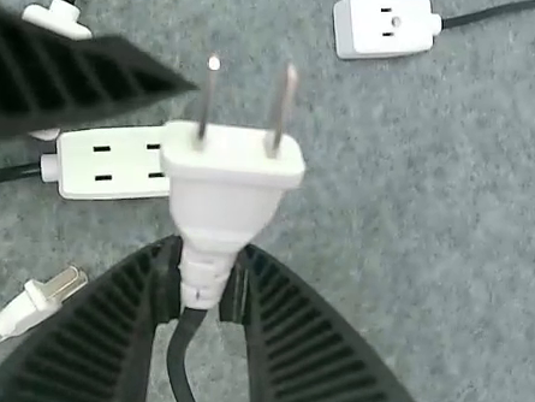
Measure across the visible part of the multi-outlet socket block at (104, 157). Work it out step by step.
Actual span ≈ 2.9 cm
Opposite edges: (103, 129), (107, 199)
Apparent span = √((107 - 103)² + (199 - 129)²) = 70 px
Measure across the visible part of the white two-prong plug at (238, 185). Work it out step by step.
Actual span ≈ 2.1 cm
Opposite edges: (171, 192), (300, 180)
Apparent span = √((300 - 171)² + (192 - 180)²) = 130 px
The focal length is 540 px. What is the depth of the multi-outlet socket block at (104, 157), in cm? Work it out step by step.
Depth = focal length × actual span / apparent span = 540 × 2.9 / 70 = 22.4 cm
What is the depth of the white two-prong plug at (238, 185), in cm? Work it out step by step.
Depth = focal length × actual span / apparent span = 540 × 2.1 / 130 = 8.7 cm
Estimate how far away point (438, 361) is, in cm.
30.7
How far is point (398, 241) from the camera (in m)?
0.297
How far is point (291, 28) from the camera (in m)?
0.274
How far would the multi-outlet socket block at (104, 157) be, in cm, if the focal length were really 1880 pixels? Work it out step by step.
Depth = focal length × actual span / apparent span = 1880 × 2.9 / 70 = 77.9 cm
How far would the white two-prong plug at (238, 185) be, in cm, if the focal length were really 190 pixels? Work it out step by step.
Depth = focal length × actual span / apparent span = 190 × 2.1 / 130 = 3.1 cm
